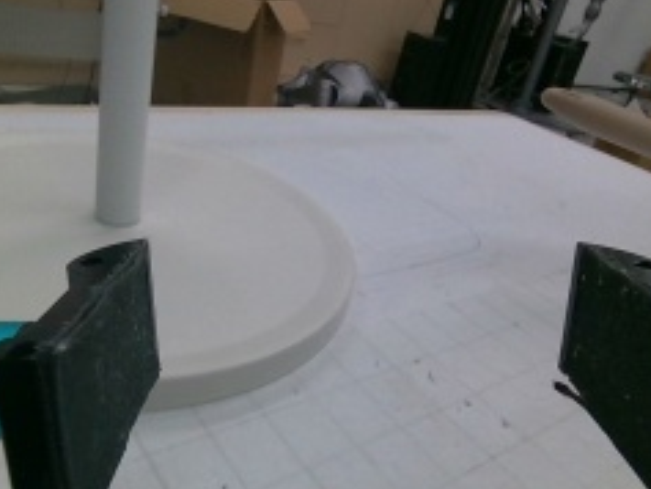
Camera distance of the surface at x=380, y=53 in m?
roughly 3.402 meters

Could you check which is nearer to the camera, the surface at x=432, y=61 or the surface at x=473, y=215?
the surface at x=473, y=215

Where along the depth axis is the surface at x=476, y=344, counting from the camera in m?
roughly 0.255 meters

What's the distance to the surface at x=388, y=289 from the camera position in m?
roughly 0.281 meters

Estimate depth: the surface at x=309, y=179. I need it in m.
roughly 0.380 meters

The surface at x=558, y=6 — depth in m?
roughly 3.443 meters

